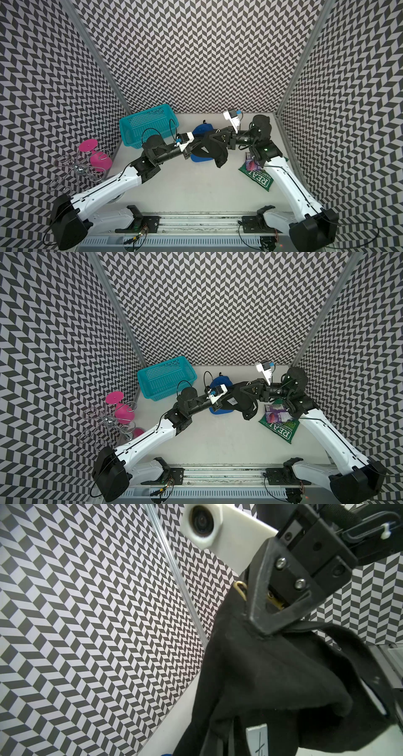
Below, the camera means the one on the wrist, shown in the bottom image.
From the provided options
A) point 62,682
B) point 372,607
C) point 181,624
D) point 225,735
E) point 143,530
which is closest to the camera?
point 225,735

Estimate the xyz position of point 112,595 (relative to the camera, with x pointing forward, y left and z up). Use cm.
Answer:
(48.2, 33.4, 12.9)

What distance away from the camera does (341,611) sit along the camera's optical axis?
50.2cm

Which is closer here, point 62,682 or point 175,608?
point 62,682

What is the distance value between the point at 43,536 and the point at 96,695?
1.394 feet

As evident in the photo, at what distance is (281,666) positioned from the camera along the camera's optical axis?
69 millimetres

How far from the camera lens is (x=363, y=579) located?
437mm

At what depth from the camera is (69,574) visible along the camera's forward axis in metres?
0.40

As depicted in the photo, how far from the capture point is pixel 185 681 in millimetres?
753

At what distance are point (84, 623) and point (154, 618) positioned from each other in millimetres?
240

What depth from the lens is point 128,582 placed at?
1.738ft

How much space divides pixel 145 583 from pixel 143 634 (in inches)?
7.83

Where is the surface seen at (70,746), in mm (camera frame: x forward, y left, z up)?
(389, 389, -285)

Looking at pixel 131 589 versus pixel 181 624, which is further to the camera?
pixel 181 624

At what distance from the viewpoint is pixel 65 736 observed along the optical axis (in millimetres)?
383

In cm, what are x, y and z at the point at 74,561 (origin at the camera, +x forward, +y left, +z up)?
(40.4, 39.0, 19.9)

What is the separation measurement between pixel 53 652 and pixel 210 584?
59.2cm

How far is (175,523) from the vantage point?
24.02 inches

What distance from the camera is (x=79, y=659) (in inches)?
16.09

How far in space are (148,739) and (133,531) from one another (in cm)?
75.7

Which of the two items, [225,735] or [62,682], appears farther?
[62,682]

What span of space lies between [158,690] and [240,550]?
0.63 m

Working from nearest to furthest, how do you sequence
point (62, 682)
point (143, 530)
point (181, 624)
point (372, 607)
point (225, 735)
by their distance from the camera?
point (225, 735), point (62, 682), point (372, 607), point (143, 530), point (181, 624)
